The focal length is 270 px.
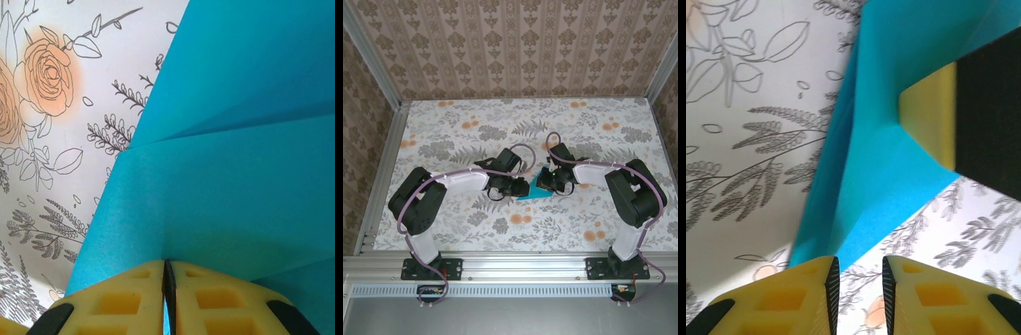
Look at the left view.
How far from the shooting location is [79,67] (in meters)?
0.086

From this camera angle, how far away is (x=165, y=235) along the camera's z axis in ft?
0.281

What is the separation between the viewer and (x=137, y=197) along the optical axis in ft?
0.283

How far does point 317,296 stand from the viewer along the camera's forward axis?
6.7 cm

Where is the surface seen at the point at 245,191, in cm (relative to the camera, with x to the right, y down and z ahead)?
(1.9, 0.6, 6.7)

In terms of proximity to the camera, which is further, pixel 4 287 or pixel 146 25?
pixel 4 287

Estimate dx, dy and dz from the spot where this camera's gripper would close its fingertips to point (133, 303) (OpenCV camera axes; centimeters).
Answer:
(-1.0, 0.0, -2.3)

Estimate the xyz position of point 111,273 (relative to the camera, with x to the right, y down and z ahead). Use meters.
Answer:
(-0.021, 0.041, 0.104)

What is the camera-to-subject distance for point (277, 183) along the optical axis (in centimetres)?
6.3

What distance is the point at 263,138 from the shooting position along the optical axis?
0.062 metres

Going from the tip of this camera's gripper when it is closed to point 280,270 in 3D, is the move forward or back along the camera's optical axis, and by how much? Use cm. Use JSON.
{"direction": "back", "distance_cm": 2.5}

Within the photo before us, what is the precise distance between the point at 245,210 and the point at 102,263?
65 mm

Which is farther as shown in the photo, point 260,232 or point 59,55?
point 59,55

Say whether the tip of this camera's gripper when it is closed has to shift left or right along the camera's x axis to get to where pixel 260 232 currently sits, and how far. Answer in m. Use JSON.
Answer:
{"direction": "right", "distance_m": 0.023}

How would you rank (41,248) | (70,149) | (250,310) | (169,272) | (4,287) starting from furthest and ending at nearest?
(4,287)
(41,248)
(70,149)
(169,272)
(250,310)

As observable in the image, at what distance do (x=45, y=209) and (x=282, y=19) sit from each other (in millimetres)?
116

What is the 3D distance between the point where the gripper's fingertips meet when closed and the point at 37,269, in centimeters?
9.2

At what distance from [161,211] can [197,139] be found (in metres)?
0.026

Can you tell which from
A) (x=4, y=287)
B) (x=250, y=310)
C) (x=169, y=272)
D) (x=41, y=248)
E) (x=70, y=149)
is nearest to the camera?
(x=250, y=310)

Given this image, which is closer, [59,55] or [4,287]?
[59,55]

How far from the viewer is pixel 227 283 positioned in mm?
72

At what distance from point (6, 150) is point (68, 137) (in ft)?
0.156

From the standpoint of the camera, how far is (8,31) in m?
0.099

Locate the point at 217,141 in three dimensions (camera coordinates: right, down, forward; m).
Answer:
(0.012, -0.006, 0.068)

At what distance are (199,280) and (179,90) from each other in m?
0.050

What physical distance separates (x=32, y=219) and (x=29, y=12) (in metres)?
0.092

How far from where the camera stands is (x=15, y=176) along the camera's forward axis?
0.129 m
